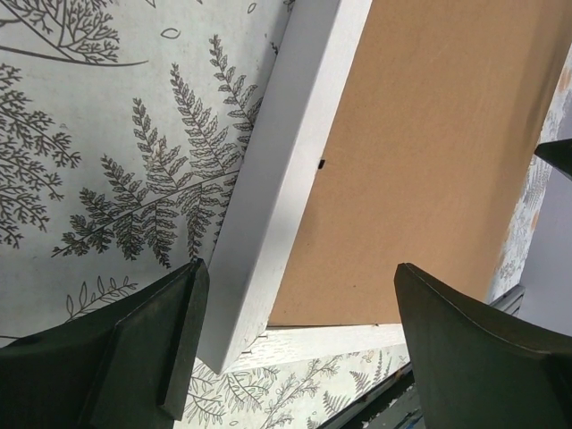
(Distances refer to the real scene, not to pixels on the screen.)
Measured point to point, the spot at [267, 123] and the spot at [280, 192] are 2.9 cm apart.
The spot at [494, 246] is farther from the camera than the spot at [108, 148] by 25.1 cm.
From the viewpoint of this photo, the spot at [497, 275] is 55.3 cm away.
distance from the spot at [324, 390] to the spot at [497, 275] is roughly 41.1 cm
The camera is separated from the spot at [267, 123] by 14.9 cm.
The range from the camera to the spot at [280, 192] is 14.0 cm.
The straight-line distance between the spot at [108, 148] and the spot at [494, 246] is 36.9 cm.
